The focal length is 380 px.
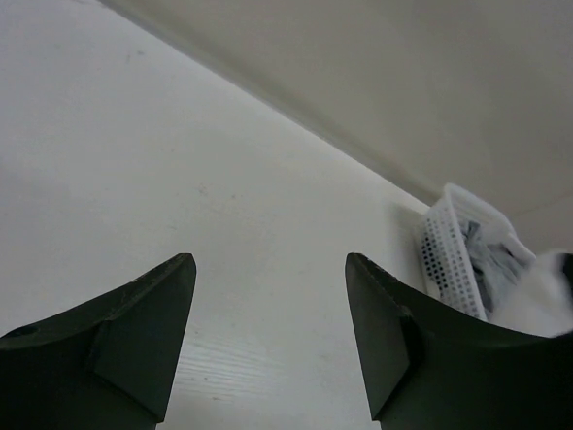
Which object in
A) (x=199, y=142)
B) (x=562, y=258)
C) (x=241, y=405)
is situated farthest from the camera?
(x=199, y=142)

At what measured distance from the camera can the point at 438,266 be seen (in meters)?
0.645

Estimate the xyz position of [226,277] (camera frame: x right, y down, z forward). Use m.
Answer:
(-0.067, 0.069, 0.421)

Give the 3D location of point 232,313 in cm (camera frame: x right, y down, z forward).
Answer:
(-5.8, 10.6, 40.6)

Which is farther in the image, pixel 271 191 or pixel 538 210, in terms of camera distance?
pixel 538 210

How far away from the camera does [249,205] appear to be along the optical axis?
48.8cm

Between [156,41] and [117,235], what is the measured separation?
29.6cm

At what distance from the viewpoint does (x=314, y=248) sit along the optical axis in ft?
1.743

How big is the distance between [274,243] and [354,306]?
1.175 feet

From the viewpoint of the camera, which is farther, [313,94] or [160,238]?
[313,94]

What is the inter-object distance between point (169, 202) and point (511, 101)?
557 mm

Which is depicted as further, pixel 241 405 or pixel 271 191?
pixel 271 191

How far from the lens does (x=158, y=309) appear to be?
107 millimetres

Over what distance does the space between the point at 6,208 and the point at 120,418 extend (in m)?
0.308

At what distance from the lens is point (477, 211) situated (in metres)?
0.736

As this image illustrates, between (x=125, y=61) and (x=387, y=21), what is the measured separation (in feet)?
1.138

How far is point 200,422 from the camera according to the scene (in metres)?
0.337

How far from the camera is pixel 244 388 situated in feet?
1.239

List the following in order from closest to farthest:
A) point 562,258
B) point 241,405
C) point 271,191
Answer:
1. point 562,258
2. point 241,405
3. point 271,191

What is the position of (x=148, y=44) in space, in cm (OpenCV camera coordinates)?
(-18.3, -22.6, 49.7)

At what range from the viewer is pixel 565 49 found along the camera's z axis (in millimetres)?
537

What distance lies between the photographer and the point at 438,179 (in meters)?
0.786

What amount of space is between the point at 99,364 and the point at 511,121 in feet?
2.419
